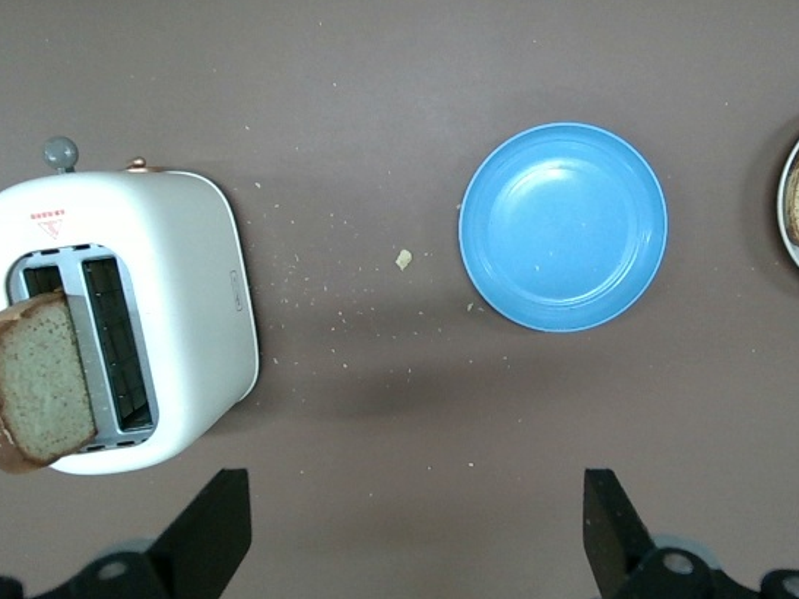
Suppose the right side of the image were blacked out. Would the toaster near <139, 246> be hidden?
no
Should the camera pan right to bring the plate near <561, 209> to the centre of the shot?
yes
